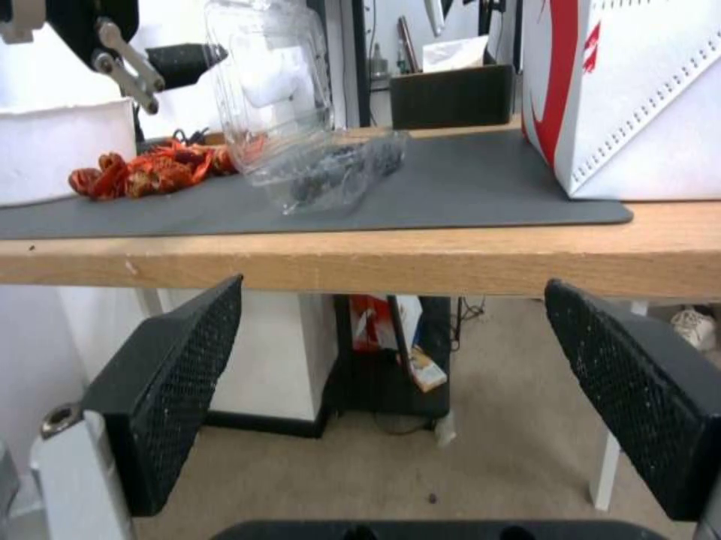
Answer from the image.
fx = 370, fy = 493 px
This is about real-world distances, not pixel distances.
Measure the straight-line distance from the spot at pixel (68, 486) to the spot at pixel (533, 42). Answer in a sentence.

The actual distance between the spot at pixel (68, 486) and the spot at pixel (533, 42) is close to 404 millimetres.

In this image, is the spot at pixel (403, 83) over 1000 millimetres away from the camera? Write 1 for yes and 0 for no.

0

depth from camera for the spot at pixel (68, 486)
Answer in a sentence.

From where the picture was taken, the spot at pixel (68, 486) is about 57 millimetres away.

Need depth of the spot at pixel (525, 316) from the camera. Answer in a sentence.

The spot at pixel (525, 316) lies at roughly 1663 millimetres from the camera.

